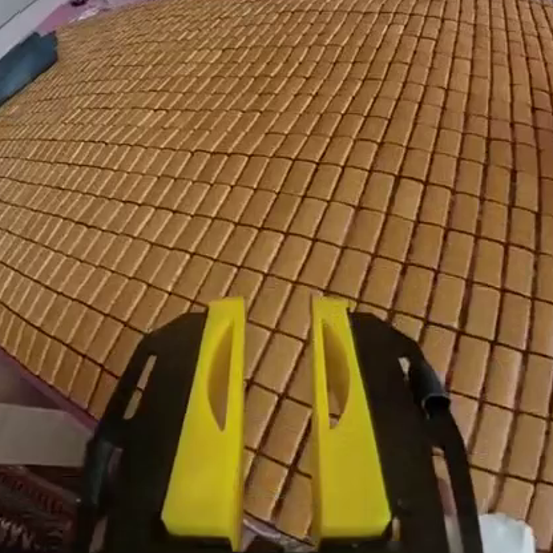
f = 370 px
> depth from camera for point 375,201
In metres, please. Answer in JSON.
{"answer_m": 0.268}
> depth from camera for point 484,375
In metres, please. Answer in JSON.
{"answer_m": 0.190}
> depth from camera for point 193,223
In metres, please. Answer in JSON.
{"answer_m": 0.301}
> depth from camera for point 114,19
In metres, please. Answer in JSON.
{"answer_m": 0.724}
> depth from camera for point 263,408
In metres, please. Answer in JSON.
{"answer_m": 0.212}
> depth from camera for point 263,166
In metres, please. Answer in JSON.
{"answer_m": 0.316}
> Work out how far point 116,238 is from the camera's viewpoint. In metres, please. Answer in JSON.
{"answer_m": 0.318}
